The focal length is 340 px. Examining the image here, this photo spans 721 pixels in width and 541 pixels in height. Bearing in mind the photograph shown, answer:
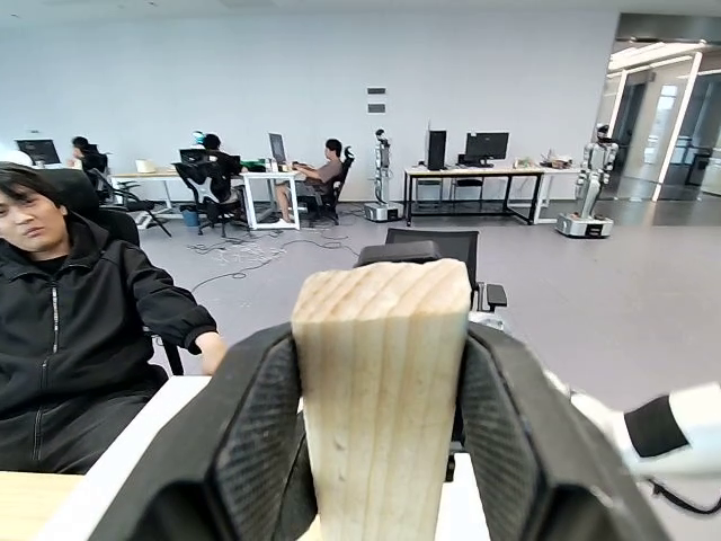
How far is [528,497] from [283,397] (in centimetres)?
5.0

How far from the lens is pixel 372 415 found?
8.6 cm

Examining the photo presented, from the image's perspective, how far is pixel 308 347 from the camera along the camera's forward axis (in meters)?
0.081

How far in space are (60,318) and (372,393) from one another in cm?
113.1

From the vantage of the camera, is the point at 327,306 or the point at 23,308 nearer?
the point at 327,306

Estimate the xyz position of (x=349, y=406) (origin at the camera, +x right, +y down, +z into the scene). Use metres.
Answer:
(-0.006, 0.027, 0.086)

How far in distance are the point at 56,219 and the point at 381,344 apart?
4.033 ft

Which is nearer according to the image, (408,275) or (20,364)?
(408,275)

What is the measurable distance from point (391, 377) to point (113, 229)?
4.319ft

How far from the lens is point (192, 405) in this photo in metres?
0.062

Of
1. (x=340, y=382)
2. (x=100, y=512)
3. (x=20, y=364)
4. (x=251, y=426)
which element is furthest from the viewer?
(x=20, y=364)

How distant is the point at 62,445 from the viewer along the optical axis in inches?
32.71

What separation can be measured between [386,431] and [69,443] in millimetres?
1109

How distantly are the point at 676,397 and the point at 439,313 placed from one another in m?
0.326

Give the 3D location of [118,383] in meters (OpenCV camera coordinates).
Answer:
(-0.685, 0.232, 0.925)

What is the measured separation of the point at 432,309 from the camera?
0.250ft

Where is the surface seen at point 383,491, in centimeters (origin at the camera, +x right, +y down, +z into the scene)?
(0.3, 5.5, 9.7)

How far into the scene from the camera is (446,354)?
0.079 meters

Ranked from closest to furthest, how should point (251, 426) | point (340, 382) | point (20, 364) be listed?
point (251, 426)
point (340, 382)
point (20, 364)

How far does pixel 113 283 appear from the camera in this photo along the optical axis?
37.68 inches

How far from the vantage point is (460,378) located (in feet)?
0.281

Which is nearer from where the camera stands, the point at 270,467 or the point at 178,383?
the point at 270,467

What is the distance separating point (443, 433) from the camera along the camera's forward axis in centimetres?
8.8
